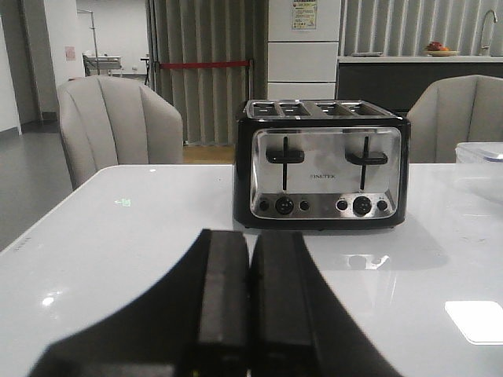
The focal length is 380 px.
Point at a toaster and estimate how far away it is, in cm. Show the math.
Position in the image: (320, 164)
Edges: (235, 164), (407, 164)
Span in pixels = 407 - 235 = 172 px
Actual span ≈ 25.1 cm
Distance from the camera = focal length × actual span / span in pixels = 380 × 25.1 / 172 = 55.5 cm
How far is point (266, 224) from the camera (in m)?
0.579
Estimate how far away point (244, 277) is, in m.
0.091
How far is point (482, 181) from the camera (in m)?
0.742
